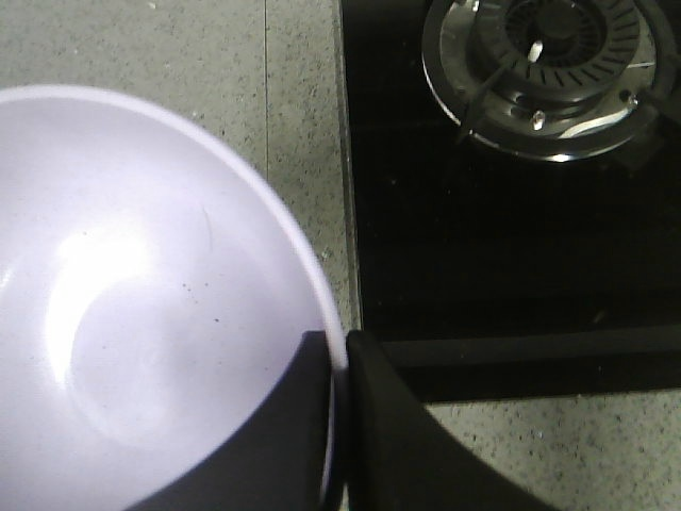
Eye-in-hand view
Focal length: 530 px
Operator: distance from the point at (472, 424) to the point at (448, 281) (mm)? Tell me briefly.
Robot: Around 85 millimetres, point to point.
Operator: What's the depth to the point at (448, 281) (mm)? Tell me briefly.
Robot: 334 millimetres.
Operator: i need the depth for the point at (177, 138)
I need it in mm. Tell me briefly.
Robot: Roughly 128 millimetres from the viewpoint.
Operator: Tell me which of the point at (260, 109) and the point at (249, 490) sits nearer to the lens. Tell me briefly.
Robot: Going with the point at (249, 490).
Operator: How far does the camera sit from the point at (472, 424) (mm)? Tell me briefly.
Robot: Roughly 311 millimetres from the viewpoint.
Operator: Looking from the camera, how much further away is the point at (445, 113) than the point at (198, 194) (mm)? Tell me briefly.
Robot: It's 234 millimetres farther away.
